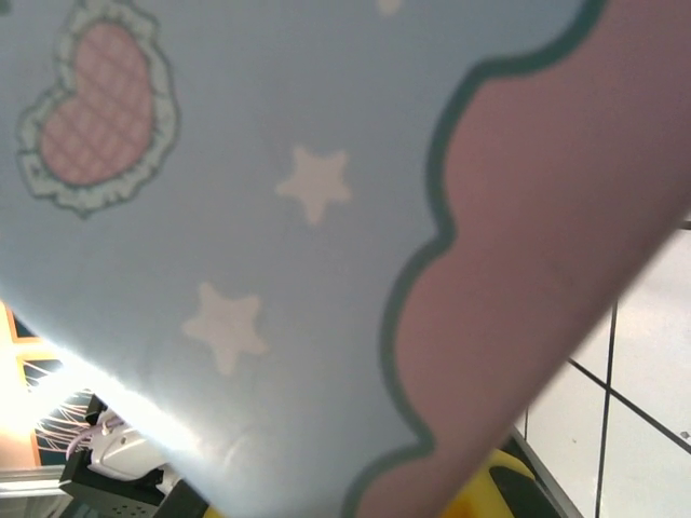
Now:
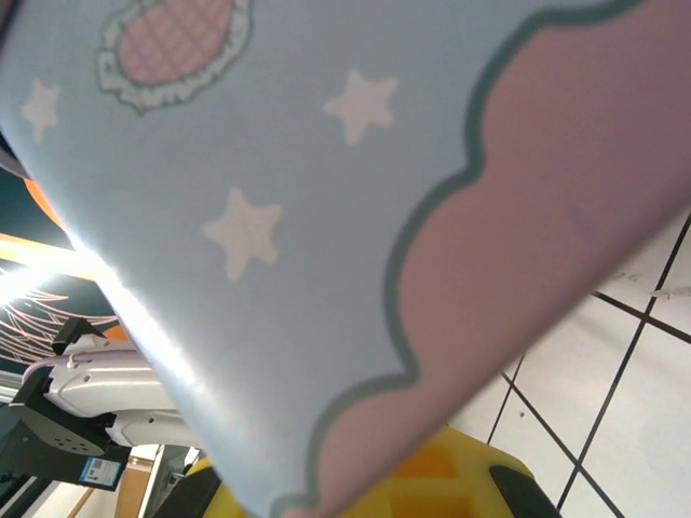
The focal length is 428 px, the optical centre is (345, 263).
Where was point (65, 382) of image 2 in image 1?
[104, 449]
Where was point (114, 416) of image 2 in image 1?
[161, 471]
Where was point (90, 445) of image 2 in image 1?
[146, 506]
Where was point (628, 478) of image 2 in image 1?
[655, 385]
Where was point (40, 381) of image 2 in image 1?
[81, 454]
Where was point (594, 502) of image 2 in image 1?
[632, 421]
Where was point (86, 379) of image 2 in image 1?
[123, 441]
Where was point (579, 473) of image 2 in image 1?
[611, 396]
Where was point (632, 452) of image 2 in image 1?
[651, 357]
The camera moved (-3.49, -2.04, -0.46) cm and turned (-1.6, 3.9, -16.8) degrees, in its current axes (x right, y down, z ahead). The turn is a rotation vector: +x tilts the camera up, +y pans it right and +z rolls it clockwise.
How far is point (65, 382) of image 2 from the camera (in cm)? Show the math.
Same point in image 1: (104, 449)
Lens distortion: small
Without the rotation = (104, 449) rotated by (1.6, -3.9, 16.8) degrees = (23, 359)
Disparity in x = 23 − 65 = -42 px
Pixels from centre = 23 − 345 = -322 px
Depth = (focal length × move right − pixels from centre × move ahead) / disparity = (428 × (-3.49) − (-322) × (-0.46)) / (-42) = (-1493.72 − 148.12) / (-42) = -1641.84 / (-42) = 39.1 cm
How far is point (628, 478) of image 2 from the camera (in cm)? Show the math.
Same point in image 1: (655, 385)
Lens distortion: small
Without the rotation = (655, 385) rotated by (1.6, -3.9, 16.8) degrees = (567, 443)
Disparity in x = 567 − 628 = -61 px
Pixels from centre = 567 − 345 = 222 px
Depth = (focal length × move right − pixels from centre × move ahead) / disparity = (428 × (-3.49) − 222 × (-0.46)) / (-61) = (-1493.72 − (-102.12)) / (-61) = -1391.6 / (-61) = 22.8 cm
